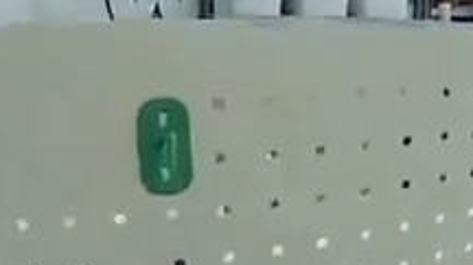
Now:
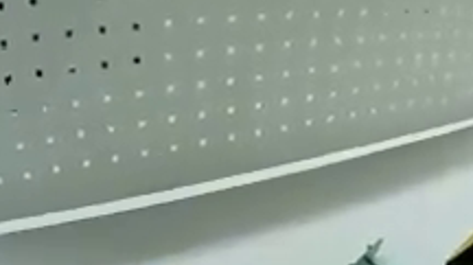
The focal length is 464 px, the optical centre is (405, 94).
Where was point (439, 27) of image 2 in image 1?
out of view
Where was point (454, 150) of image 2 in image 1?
out of view
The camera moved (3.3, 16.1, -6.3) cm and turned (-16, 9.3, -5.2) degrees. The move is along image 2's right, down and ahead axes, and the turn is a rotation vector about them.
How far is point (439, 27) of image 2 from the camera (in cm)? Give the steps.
Match in image 1: out of view, so can't triangulate
Estimated depth ≈ 49.1 cm
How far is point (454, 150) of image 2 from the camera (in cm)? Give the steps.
Match in image 1: out of view, so can't triangulate
Estimated depth ≈ 52.3 cm
